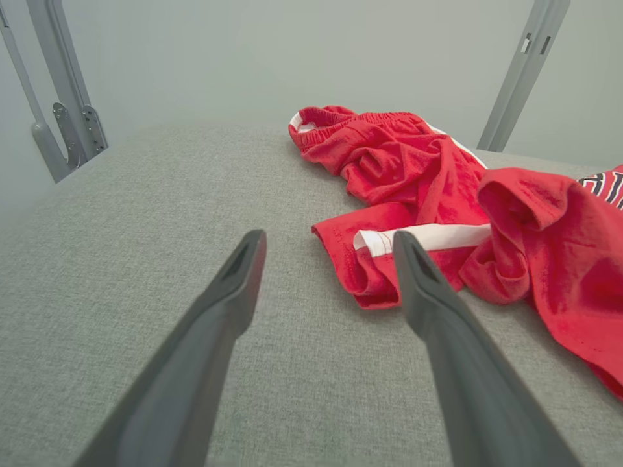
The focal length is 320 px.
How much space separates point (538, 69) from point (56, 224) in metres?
0.870

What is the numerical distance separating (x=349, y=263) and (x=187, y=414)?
0.538 ft

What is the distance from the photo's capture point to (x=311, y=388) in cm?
17.6

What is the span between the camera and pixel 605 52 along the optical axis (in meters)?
0.604

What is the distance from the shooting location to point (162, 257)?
0.237 metres

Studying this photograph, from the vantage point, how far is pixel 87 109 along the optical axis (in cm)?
77.4

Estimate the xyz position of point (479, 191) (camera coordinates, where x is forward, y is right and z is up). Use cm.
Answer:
(18.6, 10.1, 2.6)

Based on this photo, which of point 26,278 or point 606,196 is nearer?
point 26,278

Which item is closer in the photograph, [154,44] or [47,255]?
[47,255]

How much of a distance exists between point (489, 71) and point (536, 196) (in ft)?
2.038

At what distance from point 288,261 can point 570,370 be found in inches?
7.66

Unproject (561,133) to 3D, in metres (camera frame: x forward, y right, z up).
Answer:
(0.721, 0.601, 0.241)

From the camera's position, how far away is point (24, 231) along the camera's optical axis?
260 millimetres

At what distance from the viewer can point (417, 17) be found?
23.65 inches

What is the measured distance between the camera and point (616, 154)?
2.405 ft

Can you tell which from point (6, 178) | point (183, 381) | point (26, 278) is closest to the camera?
point (183, 381)

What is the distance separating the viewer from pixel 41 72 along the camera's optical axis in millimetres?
667

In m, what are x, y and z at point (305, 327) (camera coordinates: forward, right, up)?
(0.201, -0.003, -0.059)

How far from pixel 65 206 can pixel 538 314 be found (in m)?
0.397

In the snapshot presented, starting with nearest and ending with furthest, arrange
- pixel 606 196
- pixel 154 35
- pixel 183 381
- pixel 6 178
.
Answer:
1. pixel 183 381
2. pixel 606 196
3. pixel 6 178
4. pixel 154 35

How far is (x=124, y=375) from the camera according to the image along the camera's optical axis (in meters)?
0.175

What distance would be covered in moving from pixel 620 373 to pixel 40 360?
1.088ft

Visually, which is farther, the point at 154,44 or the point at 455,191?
the point at 154,44
